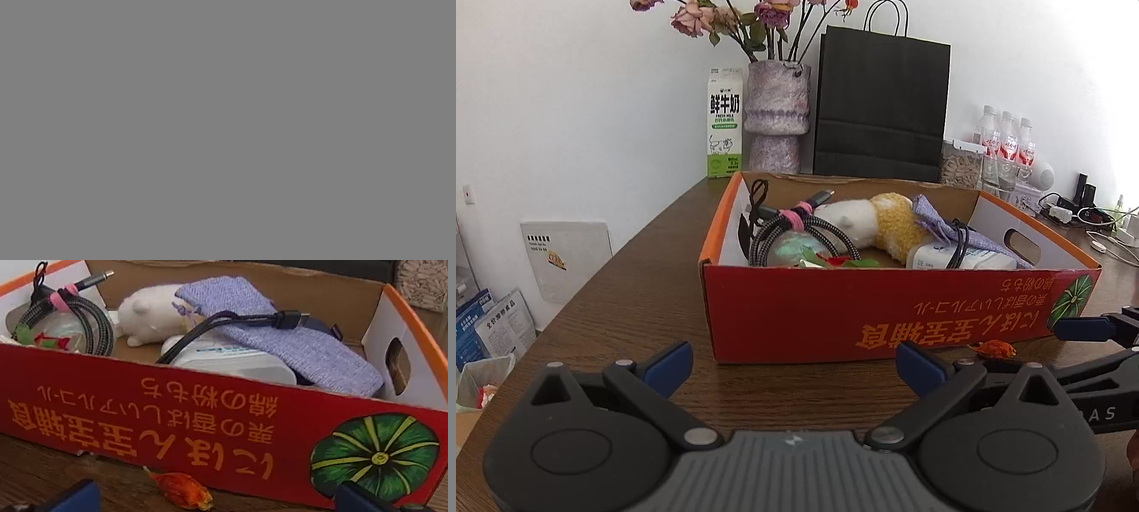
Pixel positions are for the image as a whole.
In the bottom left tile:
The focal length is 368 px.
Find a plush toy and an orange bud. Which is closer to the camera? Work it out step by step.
Plush toy: pixel (149, 315), depth ~ 30.7 cm
Orange bud: pixel (183, 489), depth ~ 17.5 cm
Depths: 17.5 < 30.7
Closer: orange bud
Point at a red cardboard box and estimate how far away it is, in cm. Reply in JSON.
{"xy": [198, 419], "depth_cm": 16.1}
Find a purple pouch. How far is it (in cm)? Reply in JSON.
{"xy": [316, 357], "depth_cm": 23.0}
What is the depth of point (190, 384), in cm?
15.1
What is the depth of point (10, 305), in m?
0.270
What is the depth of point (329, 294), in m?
0.334
